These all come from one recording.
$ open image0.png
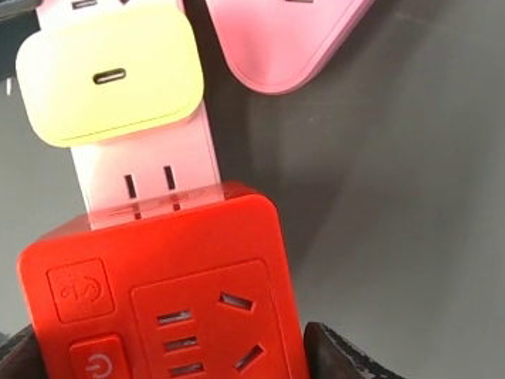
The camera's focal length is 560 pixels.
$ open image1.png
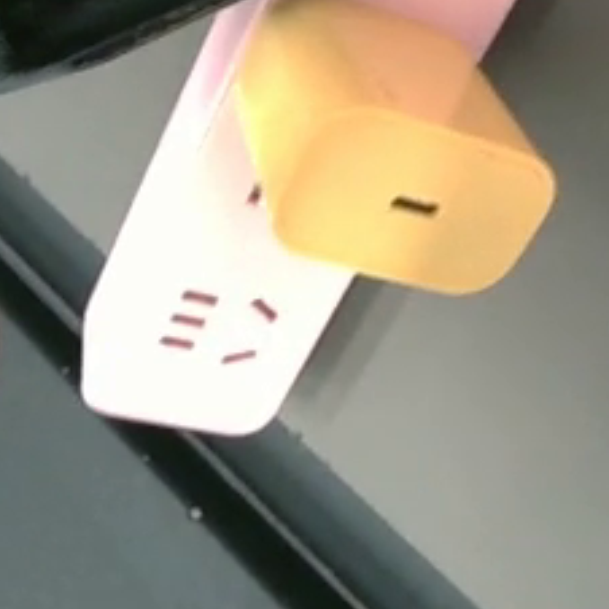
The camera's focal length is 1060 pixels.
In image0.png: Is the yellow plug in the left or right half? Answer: left
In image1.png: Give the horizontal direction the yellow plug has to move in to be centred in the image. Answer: left
